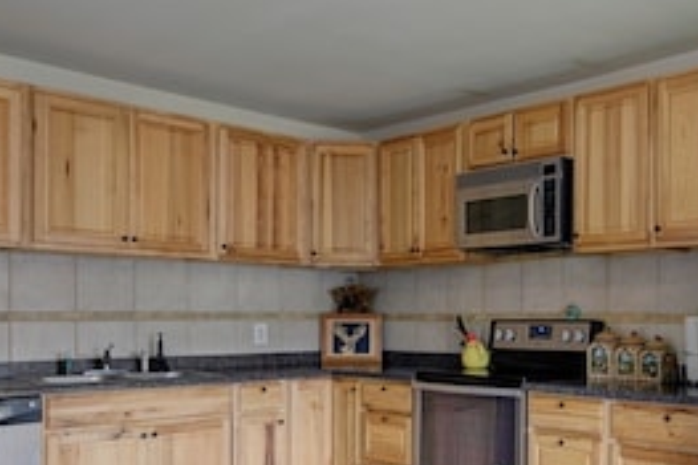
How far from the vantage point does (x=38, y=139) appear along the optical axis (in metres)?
4.16

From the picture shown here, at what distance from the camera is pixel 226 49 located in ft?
13.4

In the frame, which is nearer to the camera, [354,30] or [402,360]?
[354,30]

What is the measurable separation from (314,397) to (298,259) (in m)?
0.84

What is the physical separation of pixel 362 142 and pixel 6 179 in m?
2.01

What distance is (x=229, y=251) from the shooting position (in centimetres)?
466

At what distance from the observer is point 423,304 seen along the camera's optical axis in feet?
16.6

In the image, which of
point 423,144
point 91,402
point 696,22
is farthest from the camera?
point 423,144

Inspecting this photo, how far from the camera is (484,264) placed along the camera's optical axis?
464 centimetres

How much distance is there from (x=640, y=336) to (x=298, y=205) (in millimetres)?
2222

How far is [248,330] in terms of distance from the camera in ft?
16.7

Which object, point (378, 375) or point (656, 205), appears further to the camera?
point (378, 375)

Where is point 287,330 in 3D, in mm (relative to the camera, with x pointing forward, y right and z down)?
(5259, -368, 655)

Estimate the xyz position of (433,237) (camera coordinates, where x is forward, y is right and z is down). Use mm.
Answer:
(4544, 503, 38)

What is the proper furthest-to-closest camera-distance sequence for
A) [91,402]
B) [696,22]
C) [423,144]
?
[423,144] → [91,402] → [696,22]

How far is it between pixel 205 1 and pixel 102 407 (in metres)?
1.89

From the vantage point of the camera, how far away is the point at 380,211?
16.3 ft

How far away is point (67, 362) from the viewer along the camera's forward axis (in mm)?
4426

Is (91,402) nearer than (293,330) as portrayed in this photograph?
Yes

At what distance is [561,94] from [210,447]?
2.67 metres

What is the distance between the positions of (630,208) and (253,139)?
2.29 meters

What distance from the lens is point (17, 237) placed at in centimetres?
405

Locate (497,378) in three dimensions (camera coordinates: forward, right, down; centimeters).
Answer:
(373, 73, 72)
